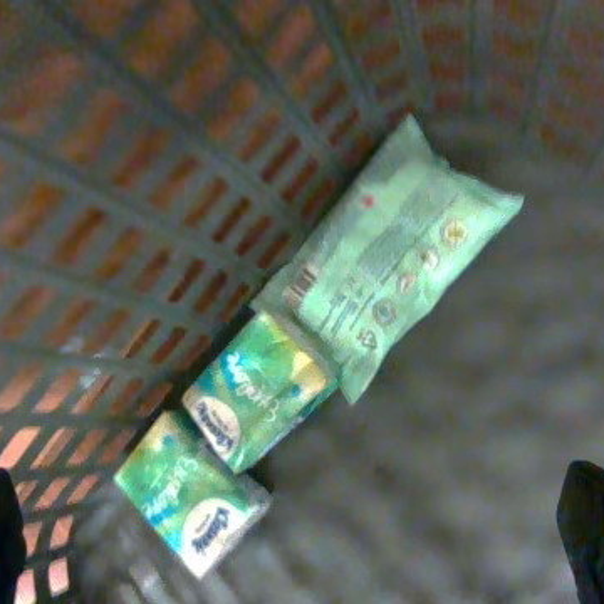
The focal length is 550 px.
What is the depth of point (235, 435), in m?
0.286
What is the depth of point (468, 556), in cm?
26.1
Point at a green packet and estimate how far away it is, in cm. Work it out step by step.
Location: (200, 504)
Edges: (138, 447), (237, 540)
Apparent span = √((237 - 138)² + (540 - 447)²) = 136 px
True span ≈ 7.7 cm
Distance = focal length × true span / apparent span = 550 × 7.7 / 136 = 31.1 cm
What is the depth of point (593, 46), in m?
0.192
